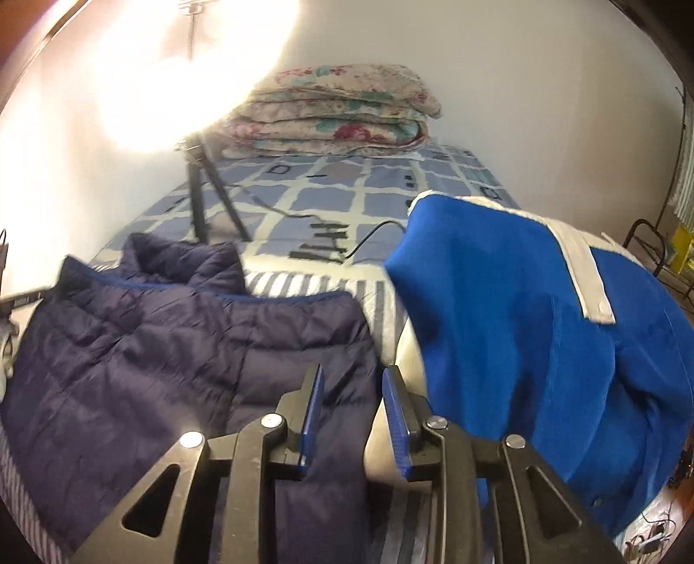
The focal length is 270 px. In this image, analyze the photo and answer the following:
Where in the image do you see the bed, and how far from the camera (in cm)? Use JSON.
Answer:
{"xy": [330, 191], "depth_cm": 54.8}

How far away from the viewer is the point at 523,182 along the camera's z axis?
3.222ft

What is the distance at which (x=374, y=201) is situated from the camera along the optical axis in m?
0.51

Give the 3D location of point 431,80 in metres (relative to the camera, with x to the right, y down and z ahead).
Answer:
(0.338, -0.879, 0.759)

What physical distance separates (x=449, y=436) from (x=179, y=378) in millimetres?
220

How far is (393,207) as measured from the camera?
491 mm

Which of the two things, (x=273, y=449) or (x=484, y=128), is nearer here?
(x=273, y=449)

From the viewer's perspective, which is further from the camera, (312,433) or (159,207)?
(159,207)

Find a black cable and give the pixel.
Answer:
(360,244)

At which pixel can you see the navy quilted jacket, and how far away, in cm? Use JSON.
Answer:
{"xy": [174, 347], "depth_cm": 21.3}

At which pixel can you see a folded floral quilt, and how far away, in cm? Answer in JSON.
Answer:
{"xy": [338, 113], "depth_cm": 63.2}

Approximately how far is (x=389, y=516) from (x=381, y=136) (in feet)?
2.70

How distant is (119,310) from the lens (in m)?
0.24

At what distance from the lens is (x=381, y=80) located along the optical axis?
519 millimetres

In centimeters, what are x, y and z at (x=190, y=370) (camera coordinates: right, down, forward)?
(-13.9, 6.4, 19.9)

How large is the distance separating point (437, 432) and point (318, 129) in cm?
83.0

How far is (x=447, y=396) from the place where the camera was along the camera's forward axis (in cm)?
11.2

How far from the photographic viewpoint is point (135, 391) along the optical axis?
17.8 centimetres

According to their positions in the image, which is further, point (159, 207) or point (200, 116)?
point (159, 207)

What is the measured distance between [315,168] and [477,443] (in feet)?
2.36

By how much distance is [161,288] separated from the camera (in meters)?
0.27
